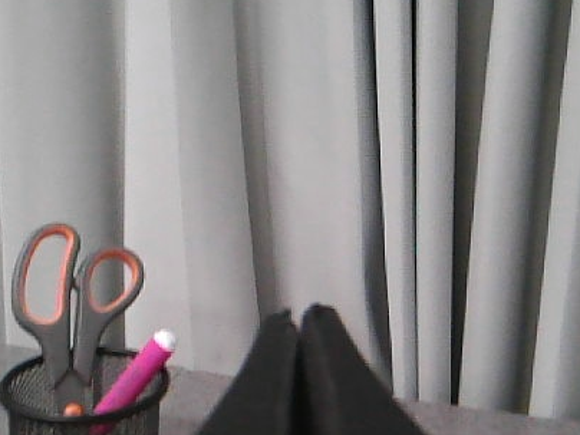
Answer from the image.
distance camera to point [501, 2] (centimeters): 55.4
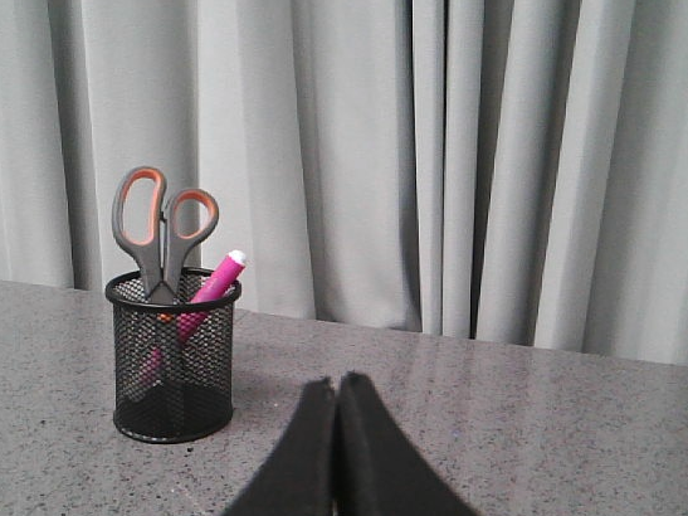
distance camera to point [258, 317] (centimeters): 64.3
